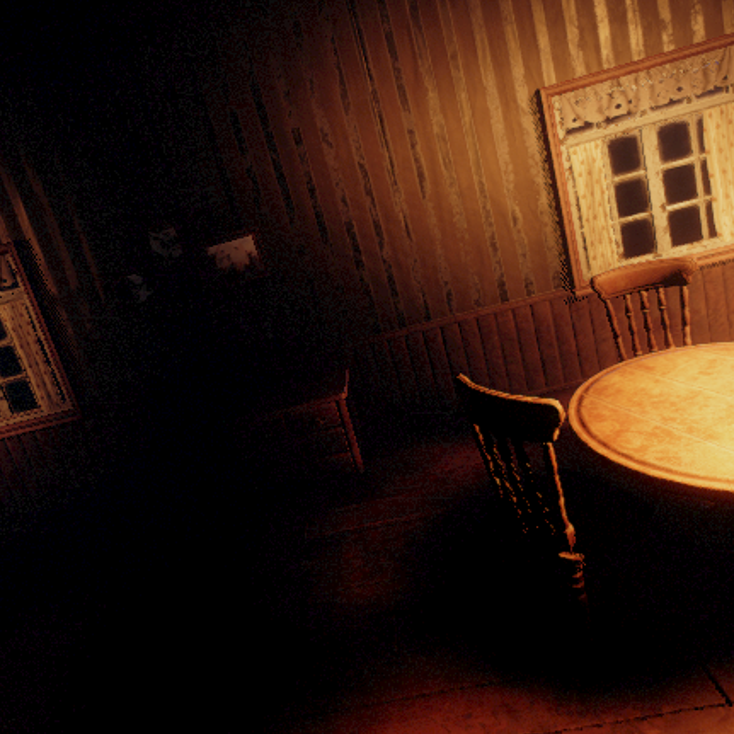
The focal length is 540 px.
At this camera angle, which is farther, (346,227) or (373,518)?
(346,227)

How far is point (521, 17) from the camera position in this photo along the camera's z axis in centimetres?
394

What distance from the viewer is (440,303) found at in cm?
466

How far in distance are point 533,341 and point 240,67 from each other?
10.8ft

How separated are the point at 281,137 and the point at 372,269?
4.28 ft

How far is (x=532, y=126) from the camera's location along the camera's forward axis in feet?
13.8

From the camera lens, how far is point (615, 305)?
4.63m

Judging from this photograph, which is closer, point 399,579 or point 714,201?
point 399,579

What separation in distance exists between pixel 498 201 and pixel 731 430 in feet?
8.69

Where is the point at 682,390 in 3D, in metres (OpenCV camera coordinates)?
(1.50, 0.09, 2.70)

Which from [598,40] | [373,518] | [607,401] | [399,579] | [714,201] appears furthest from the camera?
[714,201]

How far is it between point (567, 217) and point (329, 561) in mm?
3141

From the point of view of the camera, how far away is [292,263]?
14.9ft

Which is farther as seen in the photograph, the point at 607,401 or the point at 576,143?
the point at 576,143

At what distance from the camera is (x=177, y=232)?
4.42 metres

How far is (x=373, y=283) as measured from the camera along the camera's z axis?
15.1 ft

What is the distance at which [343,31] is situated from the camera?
156 inches

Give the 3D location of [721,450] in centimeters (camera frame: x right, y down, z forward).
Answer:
(136, 30, 221)

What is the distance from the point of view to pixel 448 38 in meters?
3.98

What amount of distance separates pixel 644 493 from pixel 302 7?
4093 mm

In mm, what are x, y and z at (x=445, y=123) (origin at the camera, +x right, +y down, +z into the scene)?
(615, -1945, 4184)

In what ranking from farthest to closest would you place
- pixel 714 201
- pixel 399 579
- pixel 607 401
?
pixel 714 201 → pixel 399 579 → pixel 607 401

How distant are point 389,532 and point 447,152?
2.89 metres
